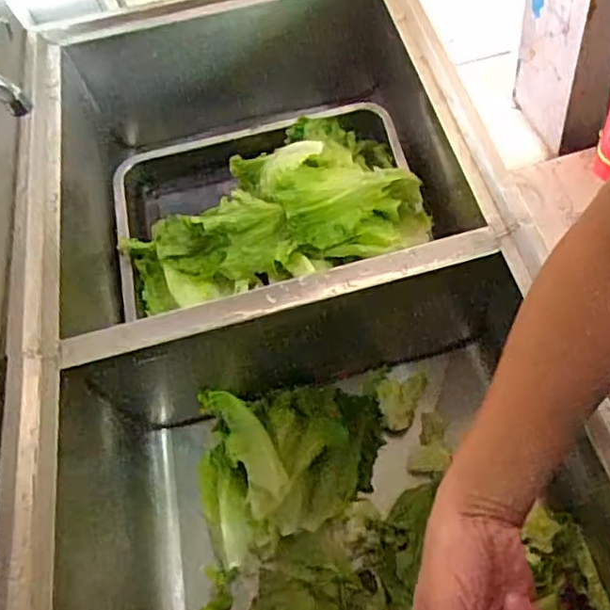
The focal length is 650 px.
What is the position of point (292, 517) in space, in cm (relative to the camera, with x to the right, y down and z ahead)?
(-1.1, 21.9, 68.6)

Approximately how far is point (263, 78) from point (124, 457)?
57.3 cm

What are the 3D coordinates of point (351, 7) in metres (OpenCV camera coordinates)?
(0.066, -0.423, 0.899)

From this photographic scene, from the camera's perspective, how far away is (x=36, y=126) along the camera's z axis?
76.9cm

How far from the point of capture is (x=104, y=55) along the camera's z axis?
2.934 ft

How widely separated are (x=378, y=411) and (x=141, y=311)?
34.2 cm

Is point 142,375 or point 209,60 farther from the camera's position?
point 209,60

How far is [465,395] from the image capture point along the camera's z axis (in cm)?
74.8

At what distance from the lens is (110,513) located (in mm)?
729

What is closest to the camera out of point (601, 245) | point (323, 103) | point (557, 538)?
point (601, 245)

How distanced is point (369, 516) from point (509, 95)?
1.864 m

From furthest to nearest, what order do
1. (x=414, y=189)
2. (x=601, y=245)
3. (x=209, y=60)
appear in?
(x=209, y=60)
(x=414, y=189)
(x=601, y=245)

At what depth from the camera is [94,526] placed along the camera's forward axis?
0.719 meters

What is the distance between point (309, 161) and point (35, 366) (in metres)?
0.401

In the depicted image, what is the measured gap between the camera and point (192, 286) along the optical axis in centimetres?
82.5

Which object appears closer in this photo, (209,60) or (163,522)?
(163,522)

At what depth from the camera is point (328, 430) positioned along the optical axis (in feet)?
2.219

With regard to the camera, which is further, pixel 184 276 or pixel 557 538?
pixel 184 276

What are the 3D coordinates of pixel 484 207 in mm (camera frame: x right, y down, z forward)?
(183, -100, 640)

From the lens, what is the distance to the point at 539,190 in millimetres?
1787

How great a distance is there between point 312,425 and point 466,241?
0.244 meters

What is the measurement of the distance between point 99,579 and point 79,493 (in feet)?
0.300

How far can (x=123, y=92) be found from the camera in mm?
938
